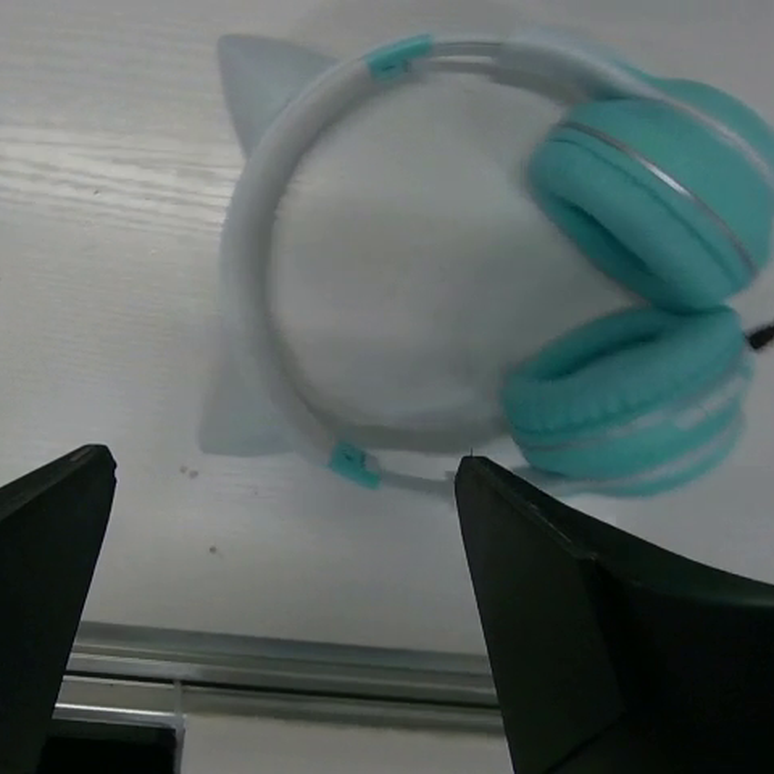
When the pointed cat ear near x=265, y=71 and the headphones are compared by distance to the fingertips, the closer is the headphones.
